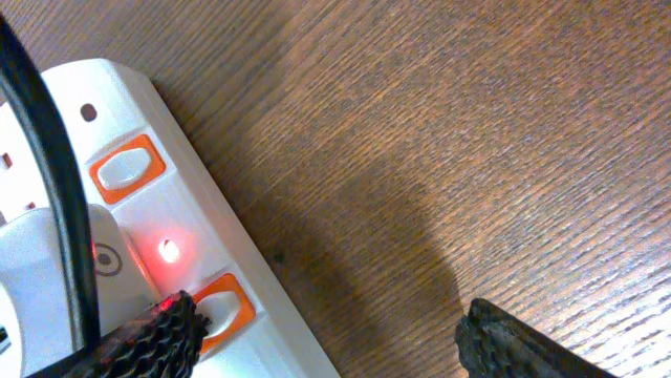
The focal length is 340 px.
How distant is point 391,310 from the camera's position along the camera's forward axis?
111 millimetres

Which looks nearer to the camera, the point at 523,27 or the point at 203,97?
the point at 523,27

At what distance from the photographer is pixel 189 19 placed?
0.444 feet

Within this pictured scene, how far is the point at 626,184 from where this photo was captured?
0.09 m

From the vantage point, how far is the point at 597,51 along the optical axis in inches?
3.81

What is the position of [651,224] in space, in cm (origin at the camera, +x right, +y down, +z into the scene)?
(8.7, 1.0, 9.2)

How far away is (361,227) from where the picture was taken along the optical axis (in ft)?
0.38

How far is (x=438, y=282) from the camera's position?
10.7cm

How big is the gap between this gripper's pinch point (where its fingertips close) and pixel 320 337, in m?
0.03

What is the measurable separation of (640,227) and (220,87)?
0.14 metres

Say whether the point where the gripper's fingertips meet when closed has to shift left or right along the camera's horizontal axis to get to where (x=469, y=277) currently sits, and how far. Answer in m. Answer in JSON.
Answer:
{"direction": "right", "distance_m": 0.042}

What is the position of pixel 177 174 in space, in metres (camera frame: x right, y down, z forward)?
(-0.050, -0.004, 0.109)

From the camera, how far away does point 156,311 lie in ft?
0.27

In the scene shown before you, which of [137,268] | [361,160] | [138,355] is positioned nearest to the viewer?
[138,355]

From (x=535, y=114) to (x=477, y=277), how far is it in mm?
52

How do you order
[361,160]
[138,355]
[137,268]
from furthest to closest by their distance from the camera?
[361,160]
[137,268]
[138,355]

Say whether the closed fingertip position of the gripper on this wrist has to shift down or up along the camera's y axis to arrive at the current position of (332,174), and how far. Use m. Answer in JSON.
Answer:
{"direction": "up", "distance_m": 0.039}

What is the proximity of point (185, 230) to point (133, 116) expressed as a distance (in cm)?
4.4

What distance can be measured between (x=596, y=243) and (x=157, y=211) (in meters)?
0.13

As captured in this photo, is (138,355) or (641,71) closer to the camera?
(138,355)

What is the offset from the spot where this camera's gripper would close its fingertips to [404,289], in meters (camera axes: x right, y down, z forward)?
(0.023, -0.002, 0.015)

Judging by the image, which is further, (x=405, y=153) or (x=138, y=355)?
(x=405, y=153)

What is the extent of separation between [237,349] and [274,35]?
10.6 cm

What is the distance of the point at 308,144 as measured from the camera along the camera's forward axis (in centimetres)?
12.0

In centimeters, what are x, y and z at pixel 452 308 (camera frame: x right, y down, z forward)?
(3.7, 3.8, 10.6)

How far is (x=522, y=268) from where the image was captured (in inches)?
3.96

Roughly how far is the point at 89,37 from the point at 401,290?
0.556 feet
